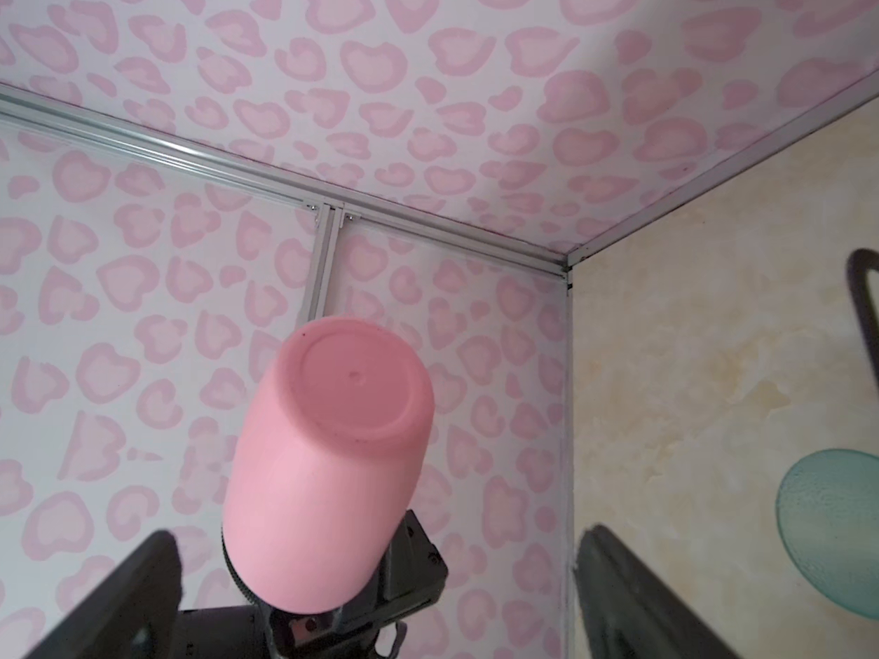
- breadth of the opaque pink tumbler: 0.065 metres.
- the opaque pink tumbler length: 0.117 metres.
- the opaque pink tumbler camera depth: 0.147 metres.
